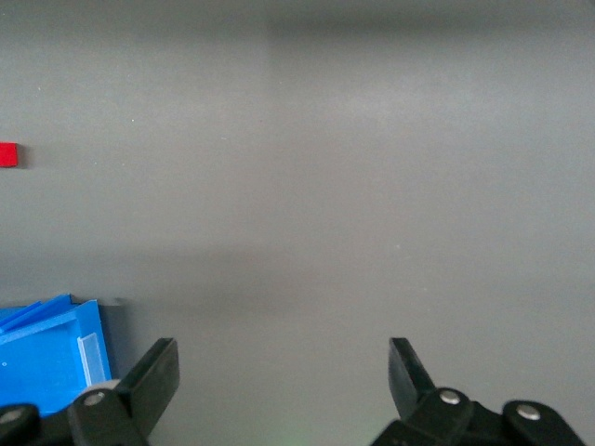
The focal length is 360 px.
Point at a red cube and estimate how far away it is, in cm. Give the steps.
Position in the image: (9, 160)
Endpoints: (8, 142), (8, 166)
Size in the image = 166 - 142 = 24 px
Physical size ≈ 3.7 cm
Distance = focal length · physical size / size in the image = 360 · 3.7 / 24 = 55.5 cm
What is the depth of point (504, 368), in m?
0.61
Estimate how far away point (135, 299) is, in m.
0.61
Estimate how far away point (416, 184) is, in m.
0.55
